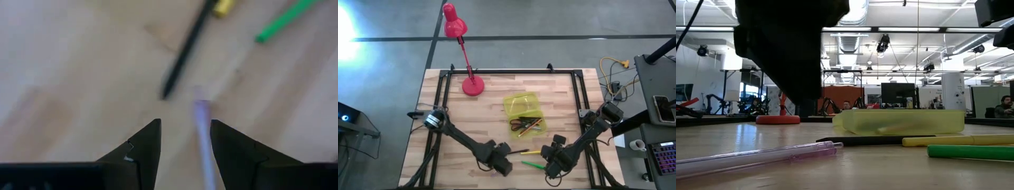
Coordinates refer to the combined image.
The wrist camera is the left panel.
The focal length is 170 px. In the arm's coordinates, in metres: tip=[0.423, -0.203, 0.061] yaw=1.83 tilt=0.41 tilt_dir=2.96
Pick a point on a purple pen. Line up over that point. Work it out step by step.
Purple pen: at (202, 132)
Where the gripper would land: (173, 119)
Error right in the image ≈ 0.027 m
Error up in the image ≈ -0.012 m
Image right, in the arm's axes = (cos(yaw), sin(yaw)) = (cos(1.83), sin(1.83)) = (-0.256, 0.967)
Image up, in the arm's axes = (-sin(yaw), cos(yaw)) = (-0.967, -0.256)
Move = error right × image right + error up × image up = 0.027 × (-0.256, 0.967) + (-0.012) × (-0.967, -0.256) = (0.005, 0.029) m
Target = tip + move = (0.423, -0.203) + (0.005, 0.029) = (0.428, -0.174) m
Length of the move = √(0.005² + 0.029²) = 0.029 m
Lined up before moving (within 0.02 m)? 0.029 ≥ 0.02, so no
